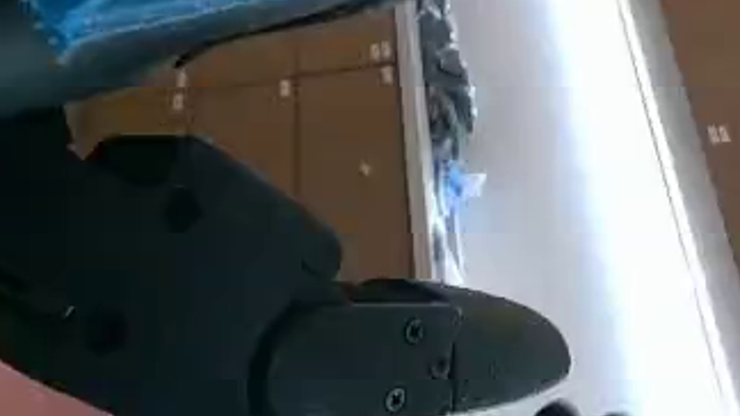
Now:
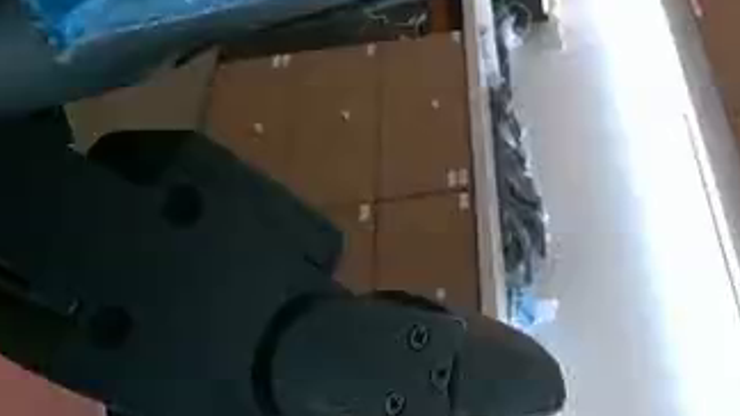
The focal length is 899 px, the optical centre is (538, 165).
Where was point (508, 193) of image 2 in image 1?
[433, 67]
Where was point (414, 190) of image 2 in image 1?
[337, 66]
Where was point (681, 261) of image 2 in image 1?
[609, 134]
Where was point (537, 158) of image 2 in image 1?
[463, 31]
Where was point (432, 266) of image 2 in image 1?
[357, 142]
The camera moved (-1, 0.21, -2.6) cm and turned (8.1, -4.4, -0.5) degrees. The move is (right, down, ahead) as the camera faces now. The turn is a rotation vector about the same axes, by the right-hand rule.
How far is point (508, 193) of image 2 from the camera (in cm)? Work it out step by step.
Same point in image 1: (433, 67)
Lens distortion: small
Without the rotation = (433, 67) rotated by (-8.1, 4.4, 0.5) degrees = (503, 194)
Parallax in x = 503 - 508 = -5 px, too small to triangulate
Depth ≈ 260.2 cm
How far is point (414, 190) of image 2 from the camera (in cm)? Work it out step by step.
Same point in image 1: (337, 66)
Lens distortion: small
Without the rotation = (337, 66) rotated by (-8.1, 4.4, 0.5) degrees = (410, 193)
Parallax in x = 410 - 414 = -4 px, too small to triangulate
Depth ≈ 237.0 cm
